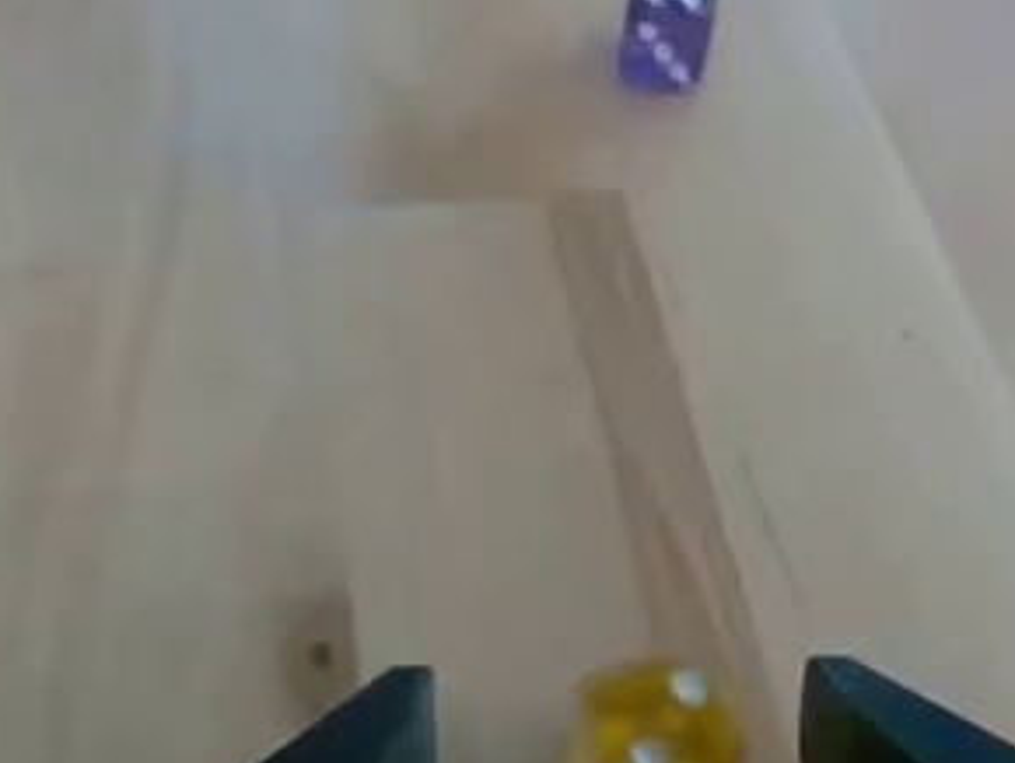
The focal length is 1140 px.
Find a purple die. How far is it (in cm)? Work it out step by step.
Pixel: (670, 19)
Edge pixels: (624, 20), (710, 36)
Size in the image = sqrt((710 - 624)^2 + (36 - 20)^2) = 87 px
True size: about 1.3 cm
Distance = focal length * true size / size in the image = 1140 * 1.3 / 87 = 17.0 cm
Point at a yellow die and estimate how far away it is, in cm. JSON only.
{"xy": [652, 761], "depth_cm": 11.3}
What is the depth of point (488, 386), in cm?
14.4
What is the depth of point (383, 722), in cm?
9.0
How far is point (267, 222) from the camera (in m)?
0.155
